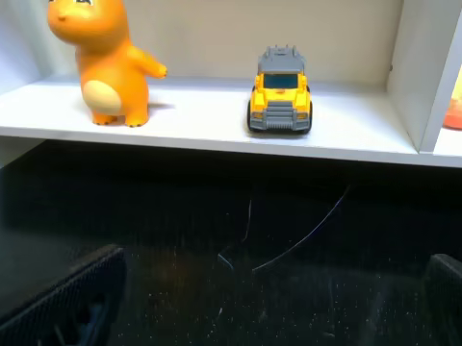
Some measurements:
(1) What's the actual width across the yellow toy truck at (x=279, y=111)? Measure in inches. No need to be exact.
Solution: 2 inches.
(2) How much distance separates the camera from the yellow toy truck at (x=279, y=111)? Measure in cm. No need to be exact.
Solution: 28 centimeters.
